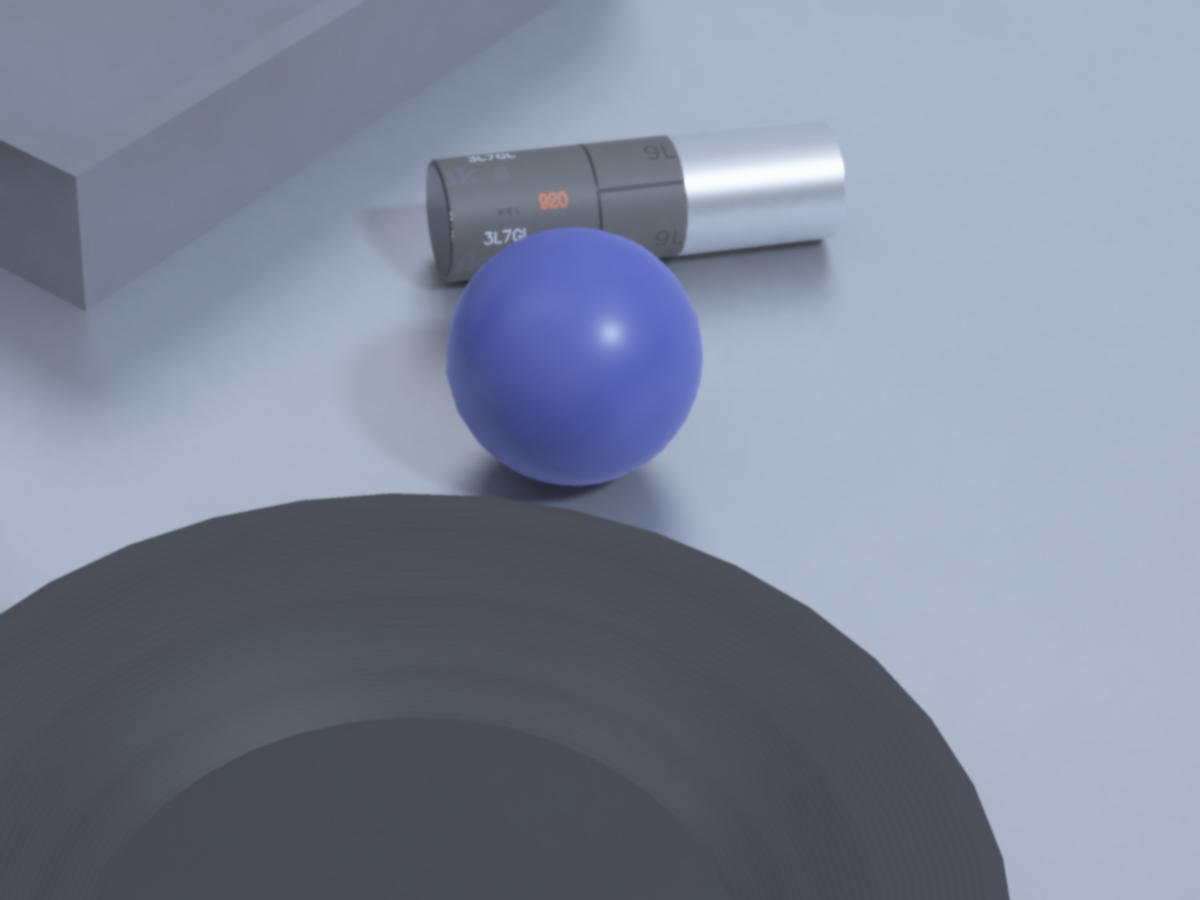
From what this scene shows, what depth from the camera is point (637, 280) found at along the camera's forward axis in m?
0.423

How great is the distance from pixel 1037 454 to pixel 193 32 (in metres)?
0.187

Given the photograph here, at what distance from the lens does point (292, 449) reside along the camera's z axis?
1.464ft

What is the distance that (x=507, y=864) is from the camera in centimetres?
37.5

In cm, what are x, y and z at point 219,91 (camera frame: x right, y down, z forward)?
(-6.4, -6.1, 47.7)

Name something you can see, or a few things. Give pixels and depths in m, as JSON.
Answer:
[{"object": "ball", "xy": [574, 356], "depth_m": 0.416}]

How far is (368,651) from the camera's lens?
39.9cm

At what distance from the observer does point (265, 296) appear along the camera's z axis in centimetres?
47.7

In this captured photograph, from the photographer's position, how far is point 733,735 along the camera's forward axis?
1.271 ft

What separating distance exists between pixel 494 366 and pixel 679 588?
46 millimetres

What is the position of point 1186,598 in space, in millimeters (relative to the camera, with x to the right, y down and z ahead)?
(90, 23, 430)

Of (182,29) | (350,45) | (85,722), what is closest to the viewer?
(85,722)

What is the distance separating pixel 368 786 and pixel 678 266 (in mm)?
139

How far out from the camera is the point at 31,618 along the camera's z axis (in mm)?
388

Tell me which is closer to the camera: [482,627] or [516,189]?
[482,627]

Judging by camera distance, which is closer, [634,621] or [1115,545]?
[634,621]

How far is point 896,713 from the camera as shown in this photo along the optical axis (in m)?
0.383

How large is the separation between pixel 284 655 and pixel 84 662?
0.028 metres
